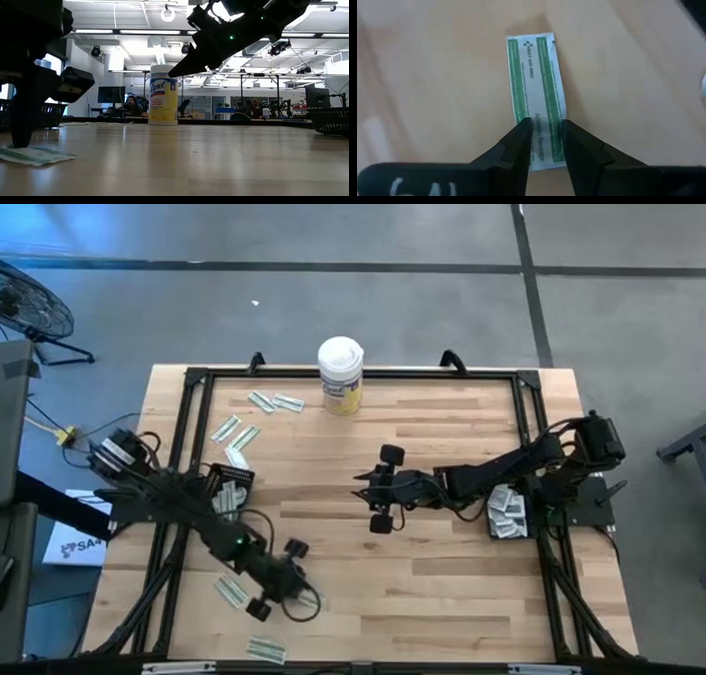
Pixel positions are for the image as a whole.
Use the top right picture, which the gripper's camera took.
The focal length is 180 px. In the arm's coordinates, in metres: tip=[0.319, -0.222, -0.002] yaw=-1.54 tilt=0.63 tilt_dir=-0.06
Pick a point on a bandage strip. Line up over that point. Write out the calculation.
Bandage strip: at (537, 98)
Where the gripper would land: (548, 130)
Error right in the picture ≈ -0.007 m
Error up in the picture ≈ 0.021 m
Picture right, in the arm's axes = (cos(yaw), sin(yaw)) = (cos(-1.54), sin(-1.54)) = (0.031, -1.000)
Picture up, in the arm's axes = (-sin(yaw), cos(yaw)) = (1.000, 0.031)
Move = error right · picture right + error up · picture up = -0.007 · (0.031, -1.000) + 0.021 · (1.000, 0.031) = (0.021, 0.008) m
New position = tip + move = (0.319, -0.222) + (0.021, 0.008) = (0.340, -0.214) m
Length of the move = √(0.021² + 0.008²) = 0.022 m
Lined up already (within 0.02 m)? 0.022 ≥ 0.02, so no
